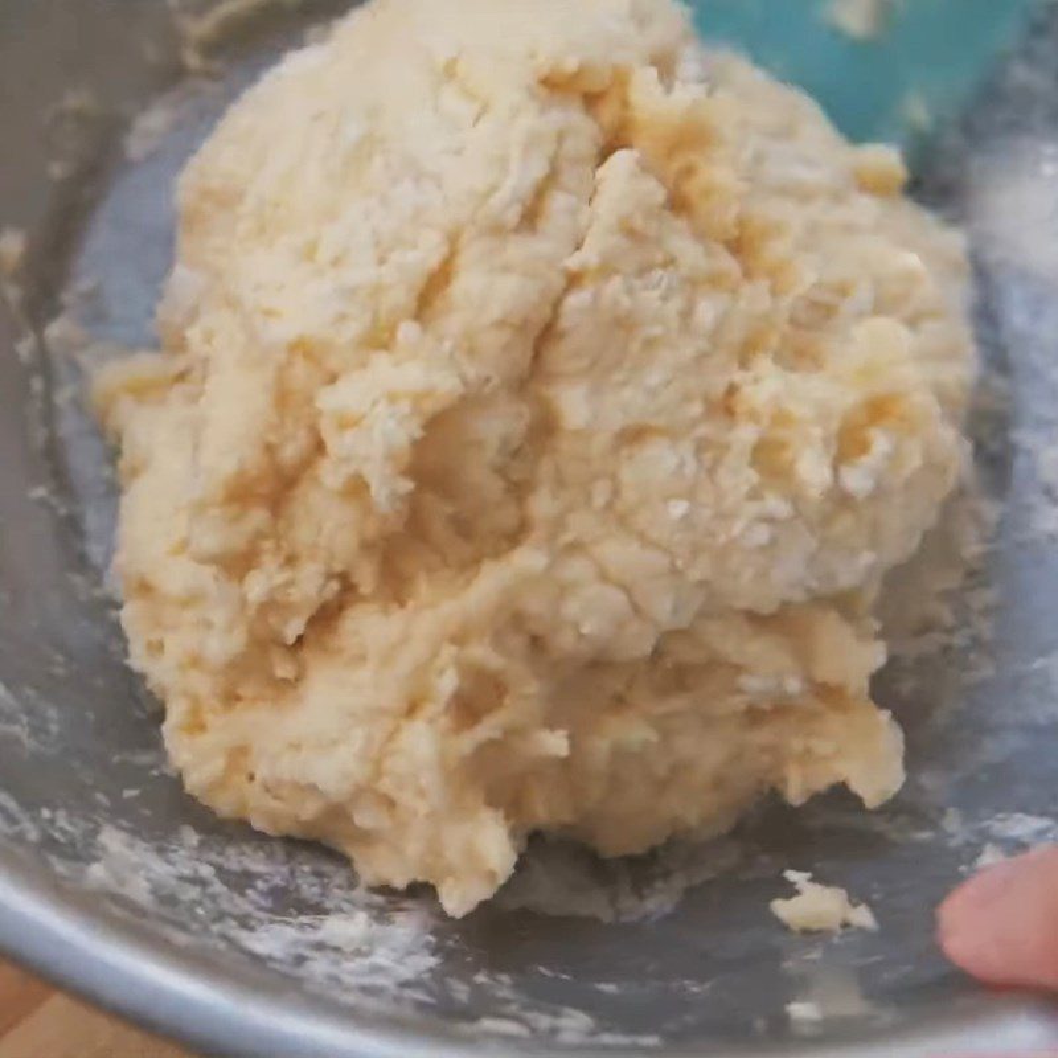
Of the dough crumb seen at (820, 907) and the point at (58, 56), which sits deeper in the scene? The point at (58, 56).
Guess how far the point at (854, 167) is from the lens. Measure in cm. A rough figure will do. 41 cm.
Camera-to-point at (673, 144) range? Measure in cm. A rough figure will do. 37 cm.
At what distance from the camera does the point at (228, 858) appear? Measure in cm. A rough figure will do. 36 cm.
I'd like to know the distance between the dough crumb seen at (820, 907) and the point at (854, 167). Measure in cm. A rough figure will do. 14 cm.
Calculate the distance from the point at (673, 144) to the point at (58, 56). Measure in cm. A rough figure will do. 14 cm.
